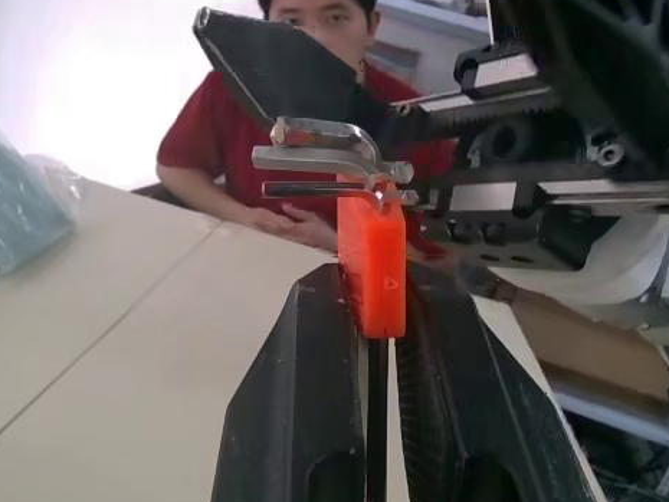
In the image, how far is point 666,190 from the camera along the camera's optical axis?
10.3cm

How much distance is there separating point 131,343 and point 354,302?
385mm

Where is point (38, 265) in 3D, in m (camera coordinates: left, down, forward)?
(0.260, 0.013, 0.489)

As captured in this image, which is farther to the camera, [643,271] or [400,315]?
[643,271]

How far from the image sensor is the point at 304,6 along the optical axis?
0.82 m

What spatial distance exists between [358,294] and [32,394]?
1.099ft

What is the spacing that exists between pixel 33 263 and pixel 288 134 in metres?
0.48

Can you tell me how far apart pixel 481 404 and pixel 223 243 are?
2.044 ft

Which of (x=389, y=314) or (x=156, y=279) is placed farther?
(x=156, y=279)

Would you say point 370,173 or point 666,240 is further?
point 666,240

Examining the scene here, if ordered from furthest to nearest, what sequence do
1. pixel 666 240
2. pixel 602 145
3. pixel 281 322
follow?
pixel 666 240 → pixel 602 145 → pixel 281 322

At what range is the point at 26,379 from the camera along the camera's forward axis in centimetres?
35.5

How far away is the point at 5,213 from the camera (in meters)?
0.47

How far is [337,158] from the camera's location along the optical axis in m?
0.08

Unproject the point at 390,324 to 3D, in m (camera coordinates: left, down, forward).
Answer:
(-0.008, 0.010, 0.078)

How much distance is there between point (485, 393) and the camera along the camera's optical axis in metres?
0.07

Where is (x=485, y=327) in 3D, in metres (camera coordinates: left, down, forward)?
(-0.020, 0.010, 0.075)

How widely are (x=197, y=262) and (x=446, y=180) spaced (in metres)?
0.49

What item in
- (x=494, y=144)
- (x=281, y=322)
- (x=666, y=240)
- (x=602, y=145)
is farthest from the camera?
(x=666, y=240)

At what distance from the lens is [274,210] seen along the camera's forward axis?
3.140ft

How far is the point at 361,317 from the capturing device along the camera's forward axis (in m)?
0.08

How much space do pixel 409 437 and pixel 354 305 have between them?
1.9cm

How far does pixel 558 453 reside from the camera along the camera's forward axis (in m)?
0.06
